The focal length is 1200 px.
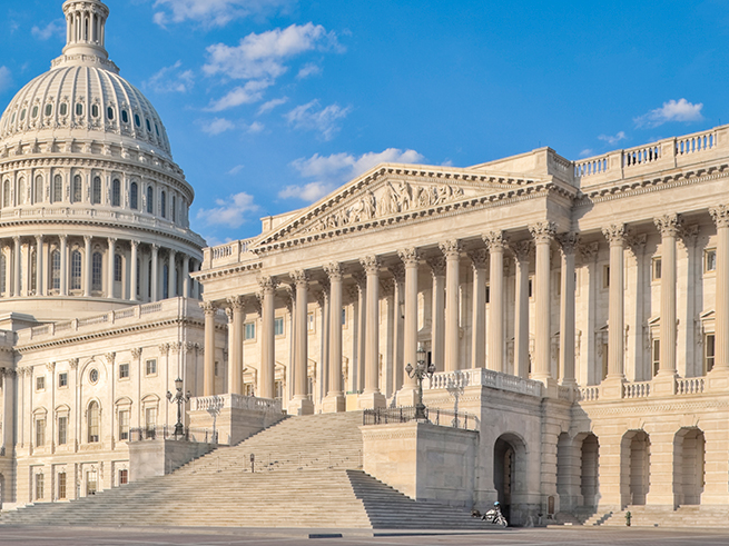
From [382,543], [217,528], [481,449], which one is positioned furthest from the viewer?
[481,449]

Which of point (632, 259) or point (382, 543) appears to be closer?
point (382, 543)

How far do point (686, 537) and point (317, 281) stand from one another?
35651 mm

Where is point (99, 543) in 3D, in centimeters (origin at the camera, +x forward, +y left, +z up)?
(3470, 766, -782)

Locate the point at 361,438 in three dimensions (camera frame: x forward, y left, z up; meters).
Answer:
(57.20, 0.16, -7.91)

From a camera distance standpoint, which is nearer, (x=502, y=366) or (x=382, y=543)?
(x=382, y=543)

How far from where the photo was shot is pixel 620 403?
59.0 metres

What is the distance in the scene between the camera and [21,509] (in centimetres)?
5872

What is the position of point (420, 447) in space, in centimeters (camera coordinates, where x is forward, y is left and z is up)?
(5047, -234, -736)

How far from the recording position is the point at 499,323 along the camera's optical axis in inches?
2457

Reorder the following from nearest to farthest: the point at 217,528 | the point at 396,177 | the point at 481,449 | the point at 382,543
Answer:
the point at 382,543, the point at 217,528, the point at 481,449, the point at 396,177

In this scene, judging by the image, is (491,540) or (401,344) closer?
(491,540)

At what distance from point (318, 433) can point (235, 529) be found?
58.9 feet

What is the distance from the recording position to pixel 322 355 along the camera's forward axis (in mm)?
72771

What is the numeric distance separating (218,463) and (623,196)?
24.5 meters

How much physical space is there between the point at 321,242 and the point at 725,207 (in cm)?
2541

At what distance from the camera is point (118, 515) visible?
5235cm

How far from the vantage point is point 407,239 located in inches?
2657

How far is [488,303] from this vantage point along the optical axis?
221ft

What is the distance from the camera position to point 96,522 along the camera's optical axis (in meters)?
51.7

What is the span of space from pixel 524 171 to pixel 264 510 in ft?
78.5

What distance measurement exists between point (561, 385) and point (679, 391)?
6531 millimetres

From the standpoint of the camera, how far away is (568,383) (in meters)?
61.6
